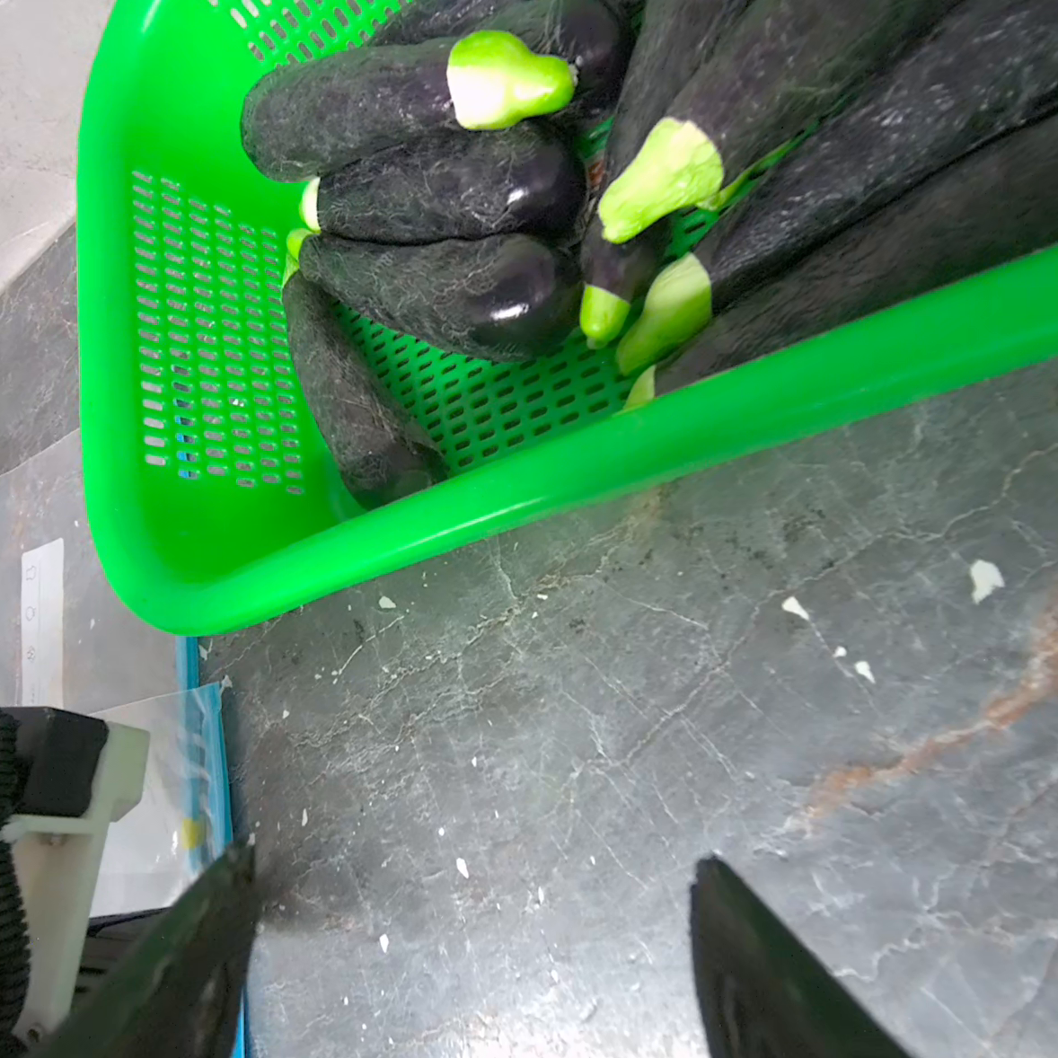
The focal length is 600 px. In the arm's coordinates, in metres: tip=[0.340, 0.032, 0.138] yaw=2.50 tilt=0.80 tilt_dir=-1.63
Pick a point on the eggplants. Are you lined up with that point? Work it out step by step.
Eggplants: pixel (440, 279)
Going straight down, the gripper lands at: (666, 766)
Error right in the picture ≈ -0.061 m
Error up in the picture ≈ 0.158 m
Picture right, in the arm's axes = (cos(yaw), sin(yaw)) = (cos(2.50), sin(2.50)) = (-0.801, 0.598)
Picture up, in the arm's axes = (-sin(yaw), cos(yaw)) = (-0.598, -0.801)
Move = error right * picture right + error up * picture up = -0.061 * (-0.801, 0.598) + 0.158 * (-0.598, -0.801) = (-0.046, -0.163) m
Target = tip + move = (0.340, 0.032) + (-0.046, -0.163) = (0.294, -0.131) m
Distance to move = sqrt((-0.046)^2 + (-0.163)^2) = 0.169 m
Lined up (within 0.02 m)? 0.169 >= 0.02, so no
